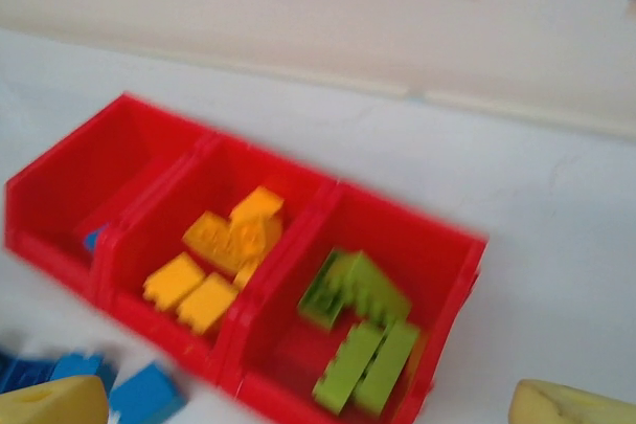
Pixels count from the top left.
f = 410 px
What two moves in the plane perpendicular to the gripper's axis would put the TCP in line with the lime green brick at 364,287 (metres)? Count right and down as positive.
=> 0.042, 0.088
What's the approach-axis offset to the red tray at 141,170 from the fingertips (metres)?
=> 0.369
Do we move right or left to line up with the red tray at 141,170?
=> left
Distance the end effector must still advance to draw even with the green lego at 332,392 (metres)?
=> 0.136
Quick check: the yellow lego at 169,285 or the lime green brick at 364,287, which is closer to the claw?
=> lime green brick
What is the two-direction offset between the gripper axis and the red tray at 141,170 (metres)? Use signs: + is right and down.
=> -0.182, 0.050
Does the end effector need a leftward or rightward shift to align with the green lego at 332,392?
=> right
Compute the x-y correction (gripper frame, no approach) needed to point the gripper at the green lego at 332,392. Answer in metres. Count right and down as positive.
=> 0.017, 0.137
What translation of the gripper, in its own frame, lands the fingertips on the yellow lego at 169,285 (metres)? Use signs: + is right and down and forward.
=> -0.110, 0.100, 0.211
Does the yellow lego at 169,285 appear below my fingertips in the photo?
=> no
